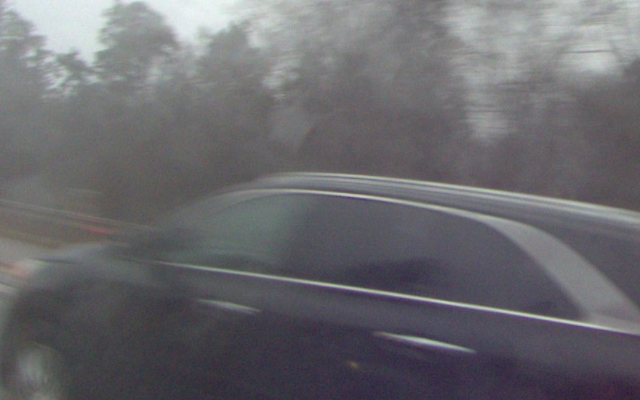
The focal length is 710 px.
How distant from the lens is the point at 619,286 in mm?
3063

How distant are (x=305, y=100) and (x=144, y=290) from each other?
20413 mm

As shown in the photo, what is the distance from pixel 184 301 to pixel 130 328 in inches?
18.9

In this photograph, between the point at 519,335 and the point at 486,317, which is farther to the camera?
the point at 486,317

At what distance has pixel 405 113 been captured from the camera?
2201cm

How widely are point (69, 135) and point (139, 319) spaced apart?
24.8 meters

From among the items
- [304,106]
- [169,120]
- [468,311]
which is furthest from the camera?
[304,106]

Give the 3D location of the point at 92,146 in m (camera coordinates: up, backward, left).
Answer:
(1.11, -17.14, 4.93)

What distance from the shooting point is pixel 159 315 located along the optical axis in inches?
149

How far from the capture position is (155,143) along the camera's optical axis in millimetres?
22401

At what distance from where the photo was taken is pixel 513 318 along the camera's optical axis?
9.08 ft

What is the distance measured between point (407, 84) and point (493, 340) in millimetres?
22440

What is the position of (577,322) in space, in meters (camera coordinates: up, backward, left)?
(-0.57, -3.26, -1.24)

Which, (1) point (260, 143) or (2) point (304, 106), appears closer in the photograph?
(1) point (260, 143)

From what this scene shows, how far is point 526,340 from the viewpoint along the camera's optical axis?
254cm

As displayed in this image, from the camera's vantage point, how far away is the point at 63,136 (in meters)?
27.2

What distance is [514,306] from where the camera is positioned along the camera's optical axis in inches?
113

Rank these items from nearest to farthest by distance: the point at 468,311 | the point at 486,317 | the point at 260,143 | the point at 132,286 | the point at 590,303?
the point at 468,311 → the point at 486,317 → the point at 590,303 → the point at 132,286 → the point at 260,143

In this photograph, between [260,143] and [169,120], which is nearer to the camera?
[260,143]

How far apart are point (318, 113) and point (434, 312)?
63.2 feet

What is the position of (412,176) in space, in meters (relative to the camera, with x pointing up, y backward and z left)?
(0.82, -25.37, -3.36)

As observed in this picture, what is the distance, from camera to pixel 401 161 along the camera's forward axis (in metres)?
25.3

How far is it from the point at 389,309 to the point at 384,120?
71.0 ft
